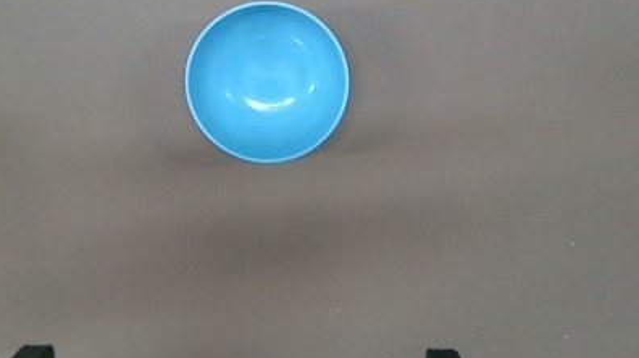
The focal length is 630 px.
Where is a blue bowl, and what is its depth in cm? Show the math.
Position in the image: (268, 70)
Edges: (186, 82), (349, 82)
Size in pixels = 349 - 186 = 163 px
True size: about 13.5 cm
Depth = focal length * true size / size in pixels = 630 * 13.5 / 163 = 52.2 cm
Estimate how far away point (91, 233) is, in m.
0.597
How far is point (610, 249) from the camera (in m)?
0.596
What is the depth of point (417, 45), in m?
0.558
